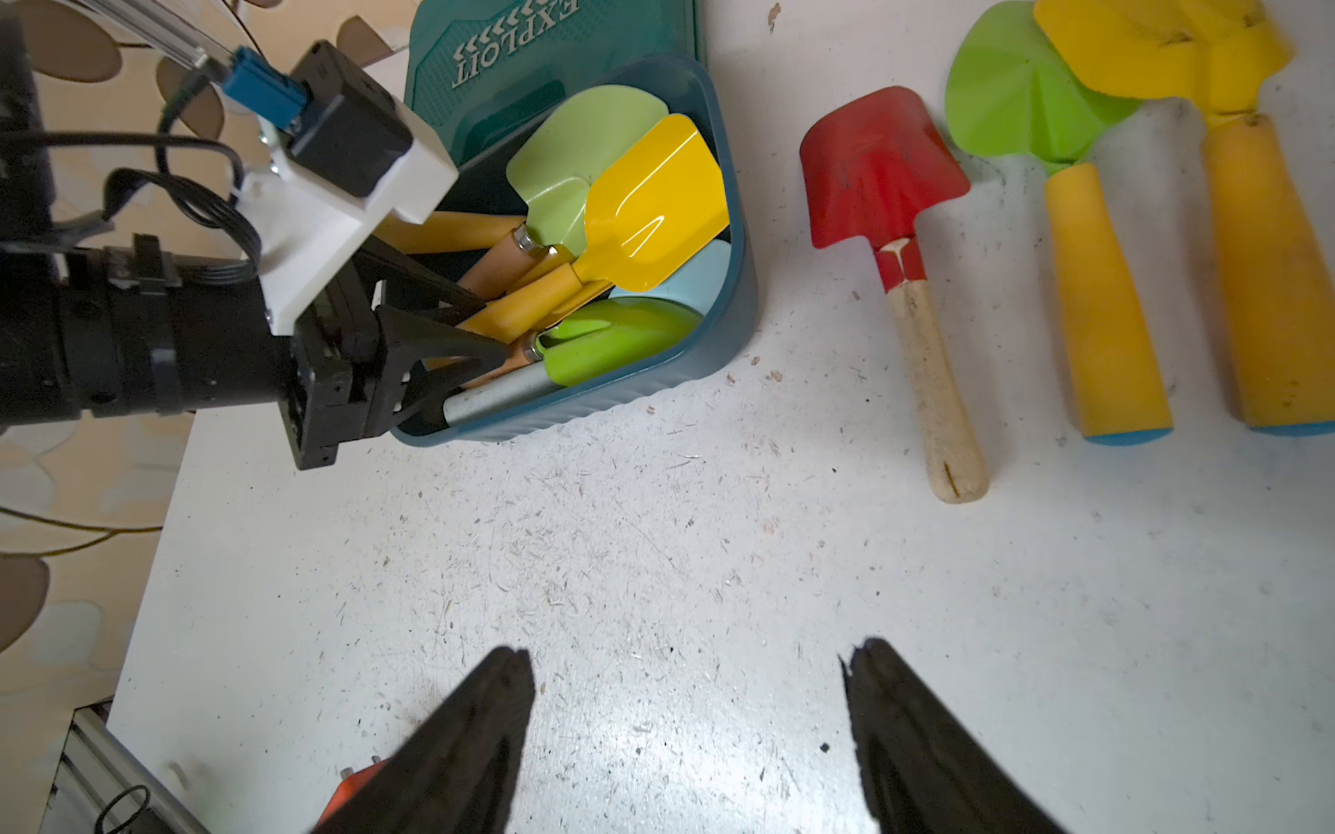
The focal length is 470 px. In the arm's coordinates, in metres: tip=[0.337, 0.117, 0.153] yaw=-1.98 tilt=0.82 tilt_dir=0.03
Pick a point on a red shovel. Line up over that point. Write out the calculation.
Red shovel: at (878, 163)
Going straight down, the gripper lands at: (808, 597)
Gap right in the picture ~ 0.050 m
Gap up in the picture ~ 0.186 m
Picture right, in the arm's axes = (cos(yaw), sin(yaw)) = (cos(-1.98), sin(-1.98)) = (-0.398, -0.917)
Picture up, in the arm's axes = (-sin(yaw), cos(yaw)) = (0.917, -0.398)
Move = gap right * picture right + gap up * picture up = 0.050 * (-0.398, -0.917) + 0.186 * (0.917, -0.398) = (0.151, -0.120) m
Goal = tip + move = (0.337, 0.117) + (0.151, -0.120) = (0.488, -0.003) m
Length of the move = sqrt(0.151**2 + (-0.120)**2) = 0.193 m
Lined up before the move (within 0.02 m)? 0.193 >= 0.02, so no
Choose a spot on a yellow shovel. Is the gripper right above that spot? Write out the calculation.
Yellow shovel: at (1203, 50)
Going straight down, the gripper lands at: (808, 597)
Gap right in the picture ~ 0.164 m
Gap up in the picture ~ 0.191 m
Picture right, in the arm's axes = (cos(yaw), sin(yaw)) = (cos(-1.98), sin(-1.98)) = (-0.398, -0.917)
Picture up, in the arm's axes = (-sin(yaw), cos(yaw)) = (0.917, -0.398)
Move = gap right * picture right + gap up * picture up = 0.164 * (-0.398, -0.917) + 0.191 * (0.917, -0.398) = (0.110, -0.226) m
Goal = tip + move = (0.337, 0.117) + (0.110, -0.226) = (0.447, -0.109) m
Length of the move = sqrt(0.110**2 + (-0.226)**2) = 0.251 m
Lined up (within 0.02 m)? 0.251 >= 0.02, so no
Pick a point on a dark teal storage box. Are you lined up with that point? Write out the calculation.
Dark teal storage box: at (669, 76)
Going straight down, the gripper lands at: (808, 597)
Gap right in the picture ~ -0.045 m
Gap up in the picture ~ 0.245 m
Picture right, in the arm's axes = (cos(yaw), sin(yaw)) = (cos(-1.98), sin(-1.98)) = (-0.398, -0.917)
Picture up, in the arm's axes = (-sin(yaw), cos(yaw)) = (0.917, -0.398)
Move = gap right * picture right + gap up * picture up = -0.045 * (-0.398, -0.917) + 0.245 * (0.917, -0.398) = (0.243, -0.056) m
Goal = tip + move = (0.337, 0.117) + (0.243, -0.056) = (0.580, 0.061) m
Length of the move = sqrt(0.243**2 + (-0.056)**2) = 0.249 m
Lined up (within 0.02 m)? 0.249 >= 0.02, so no
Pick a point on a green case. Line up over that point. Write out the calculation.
Green case: at (498, 56)
Going straight down, the gripper lands at: (808, 597)
Gap right in the picture ~ -0.177 m
Gap up in the picture ~ 0.322 m
Picture right, in the arm's axes = (cos(yaw), sin(yaw)) = (cos(-1.98), sin(-1.98)) = (-0.398, -0.917)
Picture up, in the arm's axes = (-sin(yaw), cos(yaw)) = (0.917, -0.398)
Move = gap right * picture right + gap up * picture up = -0.177 * (-0.398, -0.917) + 0.322 * (0.917, -0.398) = (0.366, 0.034) m
Goal = tip + move = (0.337, 0.117) + (0.366, 0.034) = (0.703, 0.151) m
Length of the move = sqrt(0.366**2 + 0.034**2) = 0.368 m
Lined up before the move (within 0.02 m)? 0.368 >= 0.02, so no
